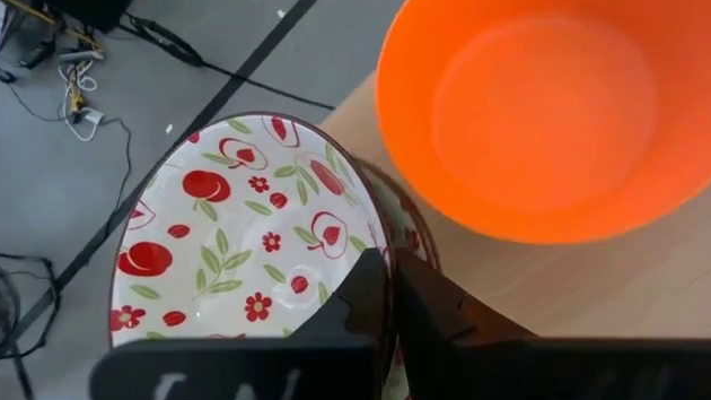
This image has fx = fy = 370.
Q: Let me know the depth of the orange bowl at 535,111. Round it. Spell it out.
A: seventeen centimetres
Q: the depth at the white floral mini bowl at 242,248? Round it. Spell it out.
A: sixteen centimetres
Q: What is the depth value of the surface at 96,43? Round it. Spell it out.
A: two hundred centimetres
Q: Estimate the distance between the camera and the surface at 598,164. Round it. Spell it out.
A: sixteen centimetres
